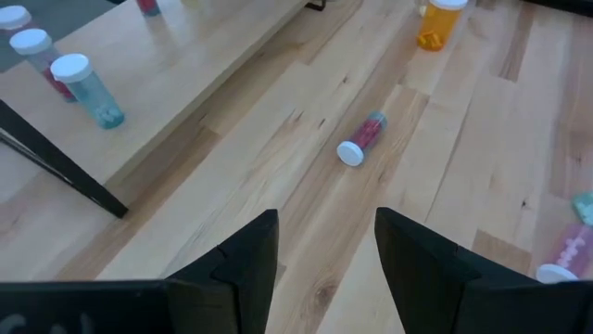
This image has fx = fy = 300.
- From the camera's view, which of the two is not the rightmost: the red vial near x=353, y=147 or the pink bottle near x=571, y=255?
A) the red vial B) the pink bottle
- A
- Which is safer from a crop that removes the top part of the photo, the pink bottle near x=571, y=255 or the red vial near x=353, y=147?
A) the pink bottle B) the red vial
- A
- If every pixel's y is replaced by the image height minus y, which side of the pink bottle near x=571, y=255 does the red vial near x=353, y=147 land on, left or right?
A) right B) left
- B
